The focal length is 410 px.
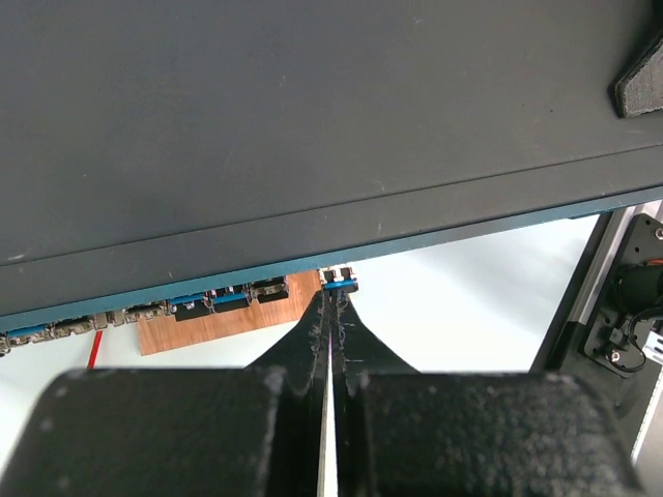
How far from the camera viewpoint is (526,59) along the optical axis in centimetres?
14.9

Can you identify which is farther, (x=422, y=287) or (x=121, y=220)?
(x=422, y=287)

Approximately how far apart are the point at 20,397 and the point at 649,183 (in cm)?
51.7

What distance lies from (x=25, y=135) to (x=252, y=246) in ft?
0.27

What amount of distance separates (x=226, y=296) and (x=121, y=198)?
1.85 inches

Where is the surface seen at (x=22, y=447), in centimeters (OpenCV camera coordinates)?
(-2.4, 1.5, 3.1)

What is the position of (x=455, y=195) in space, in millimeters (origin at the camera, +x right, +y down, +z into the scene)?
(43, -20, 144)

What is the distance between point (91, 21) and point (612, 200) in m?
0.20

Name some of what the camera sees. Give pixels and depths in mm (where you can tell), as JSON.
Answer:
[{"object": "plug", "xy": [340, 279]}, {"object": "ports", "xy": [228, 300], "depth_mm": 139}]

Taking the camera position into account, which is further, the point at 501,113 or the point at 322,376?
the point at 501,113

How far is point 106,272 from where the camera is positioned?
5.08 inches

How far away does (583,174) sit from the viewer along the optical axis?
15.0cm

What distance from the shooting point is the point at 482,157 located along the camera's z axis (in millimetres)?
145

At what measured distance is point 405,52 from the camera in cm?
14.5

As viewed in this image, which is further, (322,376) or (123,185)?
(123,185)

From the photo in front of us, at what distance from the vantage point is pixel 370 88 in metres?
0.14

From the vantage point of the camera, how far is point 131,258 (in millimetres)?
130

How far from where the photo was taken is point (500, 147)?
0.15 meters
